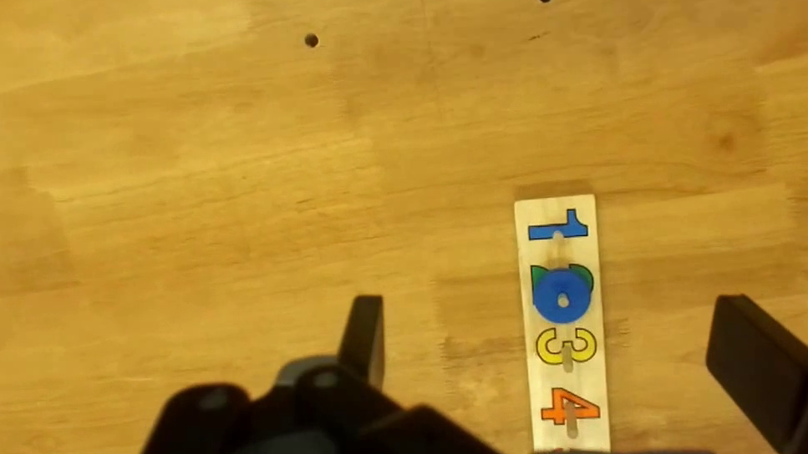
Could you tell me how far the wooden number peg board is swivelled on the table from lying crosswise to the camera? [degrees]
83
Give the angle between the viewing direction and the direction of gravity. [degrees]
15
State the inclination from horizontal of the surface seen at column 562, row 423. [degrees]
3
